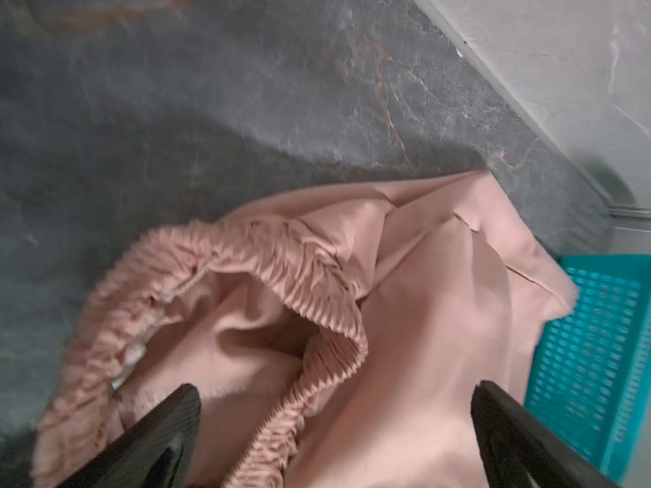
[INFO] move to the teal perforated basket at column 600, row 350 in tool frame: 334 mm to the right; 186 mm down; 196 mm forward
